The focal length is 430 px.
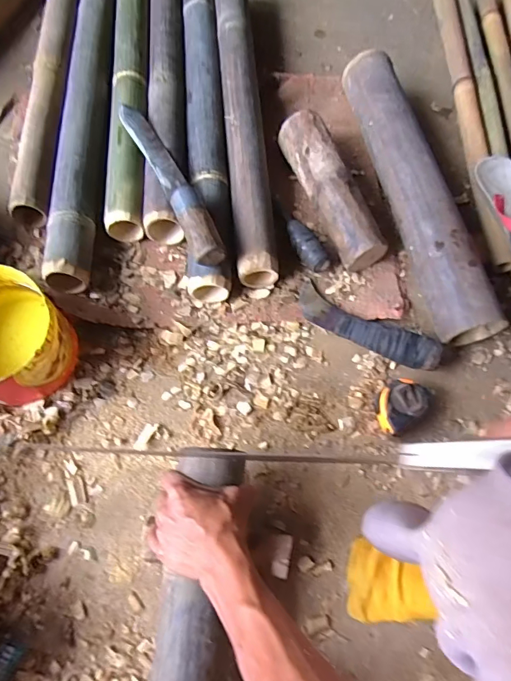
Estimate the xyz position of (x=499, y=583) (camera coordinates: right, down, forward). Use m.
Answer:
(0.081, 0.081, 0.139)

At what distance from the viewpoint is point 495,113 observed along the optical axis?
28.38 inches

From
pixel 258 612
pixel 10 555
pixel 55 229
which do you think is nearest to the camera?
pixel 258 612

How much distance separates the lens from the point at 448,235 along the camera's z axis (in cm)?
56.8

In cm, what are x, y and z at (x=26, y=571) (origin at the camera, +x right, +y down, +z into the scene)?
(-25.6, 25.9, 45.7)

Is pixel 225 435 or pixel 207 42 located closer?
pixel 225 435

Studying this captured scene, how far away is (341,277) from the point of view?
0.625 m

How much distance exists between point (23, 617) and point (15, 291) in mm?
386

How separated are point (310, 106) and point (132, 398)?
57.7cm

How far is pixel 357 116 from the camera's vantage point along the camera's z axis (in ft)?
2.331

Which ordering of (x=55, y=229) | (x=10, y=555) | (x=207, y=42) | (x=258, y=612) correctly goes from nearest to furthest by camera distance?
(x=258, y=612), (x=10, y=555), (x=55, y=229), (x=207, y=42)

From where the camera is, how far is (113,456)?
1.716 ft

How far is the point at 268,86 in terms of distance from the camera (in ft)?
2.481

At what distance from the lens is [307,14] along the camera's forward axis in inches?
34.00

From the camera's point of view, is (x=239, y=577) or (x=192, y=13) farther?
(x=192, y=13)

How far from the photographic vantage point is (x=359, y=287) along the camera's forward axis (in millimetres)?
618

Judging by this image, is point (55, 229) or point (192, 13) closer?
point (55, 229)

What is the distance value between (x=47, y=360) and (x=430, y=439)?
48.0 cm

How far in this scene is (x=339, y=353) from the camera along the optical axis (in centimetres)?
59.3

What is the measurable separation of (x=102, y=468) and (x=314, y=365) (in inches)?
11.94

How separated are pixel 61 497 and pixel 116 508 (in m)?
0.068

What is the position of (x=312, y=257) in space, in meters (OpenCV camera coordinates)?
(0.078, -0.113, 0.600)

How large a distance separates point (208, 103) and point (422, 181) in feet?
1.135
